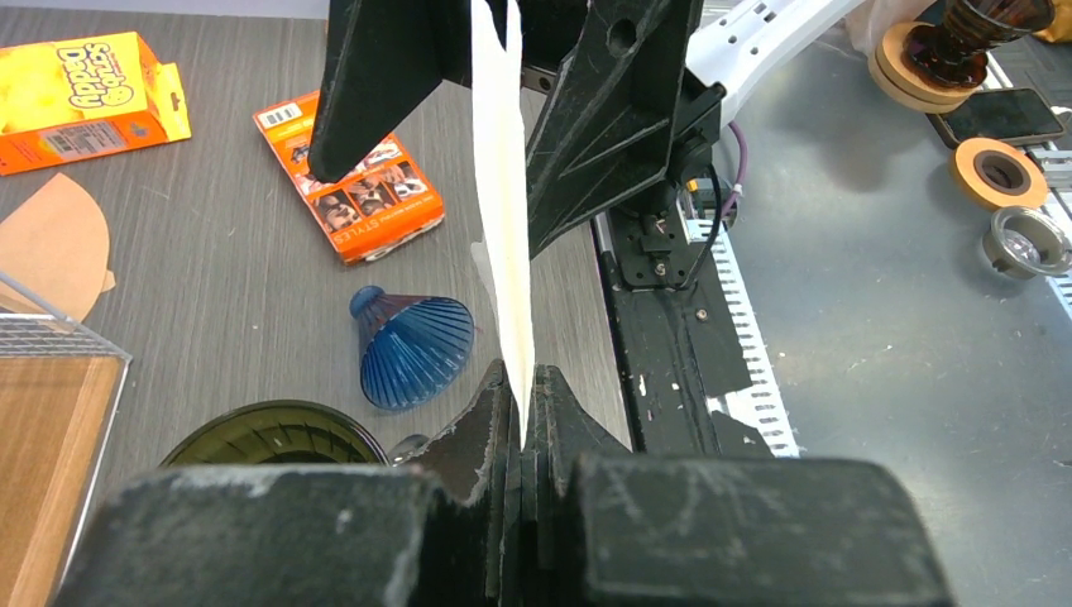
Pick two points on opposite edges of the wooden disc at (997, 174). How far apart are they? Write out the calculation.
Actual size ≈ 9.6 cm
Opposite edges: (964, 141), (1030, 208)
Size in the image = √((1030 - 964)² + (208 - 141)²) = 94 px
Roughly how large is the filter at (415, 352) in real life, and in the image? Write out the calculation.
Actual size ≈ 8.2 cm
Opposite edges: (360, 344), (465, 361)
Size in the image = √((465 - 360)² + (361 - 344)²) = 106 px
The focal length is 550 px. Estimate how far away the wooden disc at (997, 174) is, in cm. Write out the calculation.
Distance from the camera = focal length · actual size / size in the image = 550 · 9.6 / 94 = 56.2 cm
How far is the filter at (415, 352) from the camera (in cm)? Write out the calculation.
Distance from the camera = focal length · actual size / size in the image = 550 · 8.2 / 106 = 42.5 cm
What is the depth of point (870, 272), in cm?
53.5
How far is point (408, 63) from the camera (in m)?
0.224
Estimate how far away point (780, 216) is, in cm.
55.3
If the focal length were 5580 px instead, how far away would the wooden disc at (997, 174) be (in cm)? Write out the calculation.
Distance from the camera = focal length · actual size / size in the image = 5580 · 9.6 / 94 = 569.9 cm
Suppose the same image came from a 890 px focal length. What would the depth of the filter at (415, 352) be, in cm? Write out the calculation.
Distance from the camera = focal length · actual size / size in the image = 890 · 8.2 / 106 = 68.8 cm
